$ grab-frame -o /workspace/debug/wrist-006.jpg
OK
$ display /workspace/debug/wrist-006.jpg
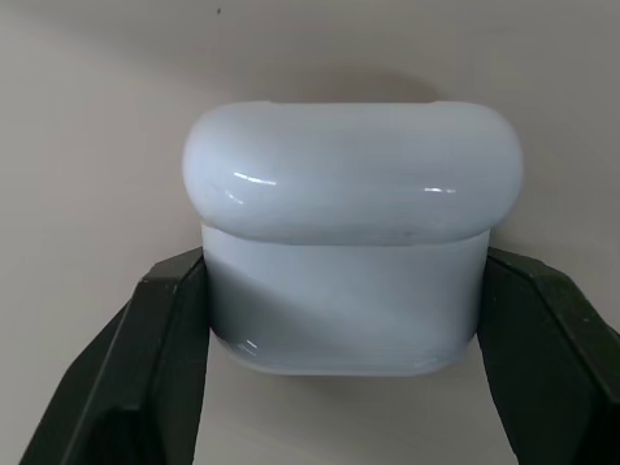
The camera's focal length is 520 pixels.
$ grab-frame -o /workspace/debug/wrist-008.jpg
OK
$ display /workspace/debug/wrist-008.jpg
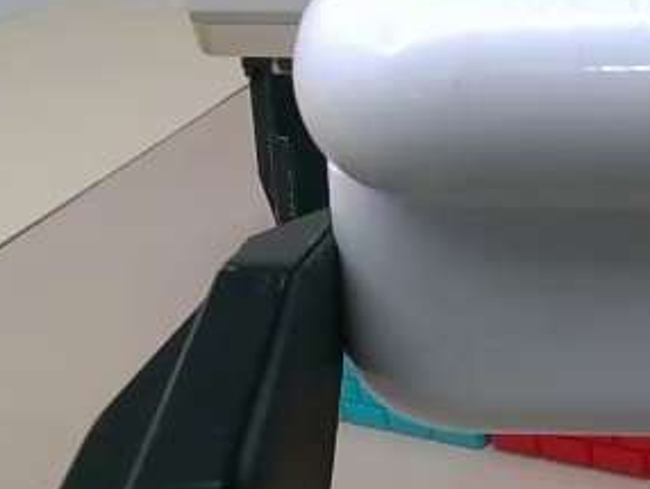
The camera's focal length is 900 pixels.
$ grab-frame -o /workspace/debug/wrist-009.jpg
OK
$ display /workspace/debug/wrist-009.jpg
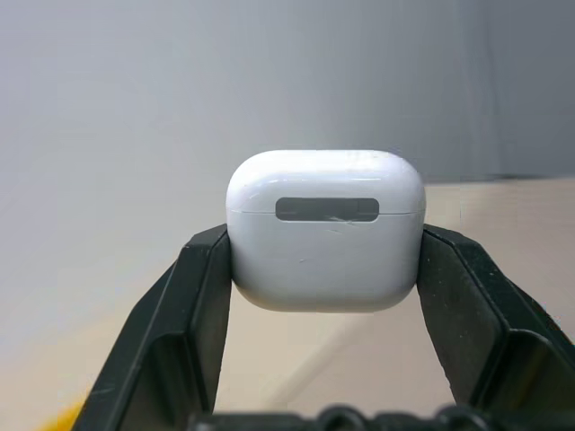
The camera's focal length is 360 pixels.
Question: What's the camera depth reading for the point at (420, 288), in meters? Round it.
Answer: About 0.09 metres

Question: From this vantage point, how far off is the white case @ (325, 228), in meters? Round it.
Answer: About 0.08 metres

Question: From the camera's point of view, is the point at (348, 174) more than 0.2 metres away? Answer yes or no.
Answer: No

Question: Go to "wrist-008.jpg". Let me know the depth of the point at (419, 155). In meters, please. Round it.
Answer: About 0.07 metres

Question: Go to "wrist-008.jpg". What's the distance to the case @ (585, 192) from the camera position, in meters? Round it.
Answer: About 0.07 metres

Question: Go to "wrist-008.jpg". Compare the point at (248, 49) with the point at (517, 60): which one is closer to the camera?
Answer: The point at (517, 60)

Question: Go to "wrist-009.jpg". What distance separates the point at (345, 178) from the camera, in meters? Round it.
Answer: About 0.08 metres

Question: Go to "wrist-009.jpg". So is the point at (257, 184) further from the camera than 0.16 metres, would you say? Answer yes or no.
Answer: No

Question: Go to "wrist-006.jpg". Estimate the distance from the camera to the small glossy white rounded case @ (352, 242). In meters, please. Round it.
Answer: About 0.08 metres

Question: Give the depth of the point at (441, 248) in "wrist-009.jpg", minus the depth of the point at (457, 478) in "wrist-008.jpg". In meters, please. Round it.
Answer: -0.15 metres

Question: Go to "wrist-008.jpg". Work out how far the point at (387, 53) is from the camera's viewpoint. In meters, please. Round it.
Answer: About 0.07 metres

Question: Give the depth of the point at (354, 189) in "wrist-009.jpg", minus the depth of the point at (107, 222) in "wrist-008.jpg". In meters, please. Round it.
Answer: -0.32 metres

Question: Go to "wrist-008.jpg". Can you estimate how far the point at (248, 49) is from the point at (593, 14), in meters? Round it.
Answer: About 0.16 metres

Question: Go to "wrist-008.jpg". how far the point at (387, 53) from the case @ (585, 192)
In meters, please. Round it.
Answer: About 0.02 metres

